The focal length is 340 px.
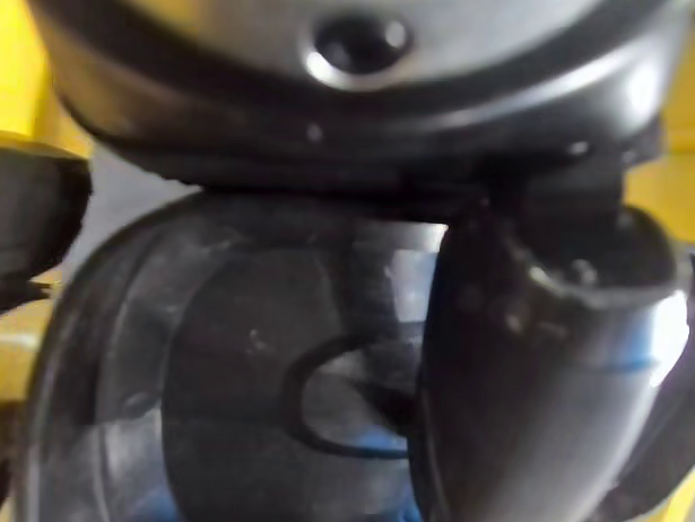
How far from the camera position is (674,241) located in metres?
0.044

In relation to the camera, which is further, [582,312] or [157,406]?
[157,406]

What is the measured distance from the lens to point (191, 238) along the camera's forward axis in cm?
7.4

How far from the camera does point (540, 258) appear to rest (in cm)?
4.4

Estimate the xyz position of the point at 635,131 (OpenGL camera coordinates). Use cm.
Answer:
(4.1, 1.8, -4.8)

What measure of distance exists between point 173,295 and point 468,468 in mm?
73

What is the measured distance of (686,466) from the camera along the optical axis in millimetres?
111

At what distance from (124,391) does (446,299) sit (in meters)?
0.079

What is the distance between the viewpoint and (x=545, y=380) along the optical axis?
0.043 metres

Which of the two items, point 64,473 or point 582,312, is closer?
point 582,312

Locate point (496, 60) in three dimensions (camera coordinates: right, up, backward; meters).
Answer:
(0.019, 0.025, -0.044)

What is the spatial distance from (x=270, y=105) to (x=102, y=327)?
0.197ft

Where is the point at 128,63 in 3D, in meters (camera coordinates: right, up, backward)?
(-0.029, 0.026, -0.047)

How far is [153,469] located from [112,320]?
44 mm

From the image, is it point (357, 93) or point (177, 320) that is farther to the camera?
point (177, 320)

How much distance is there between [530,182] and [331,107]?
3.2 centimetres

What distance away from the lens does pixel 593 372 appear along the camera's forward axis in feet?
0.132

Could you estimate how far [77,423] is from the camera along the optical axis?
0.072 metres

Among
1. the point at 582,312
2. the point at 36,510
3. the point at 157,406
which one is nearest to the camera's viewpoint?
the point at 582,312

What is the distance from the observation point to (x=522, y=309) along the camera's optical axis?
1.73 inches

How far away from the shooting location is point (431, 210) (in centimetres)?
6.8

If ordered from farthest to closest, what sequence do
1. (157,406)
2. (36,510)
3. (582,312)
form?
(157,406)
(36,510)
(582,312)
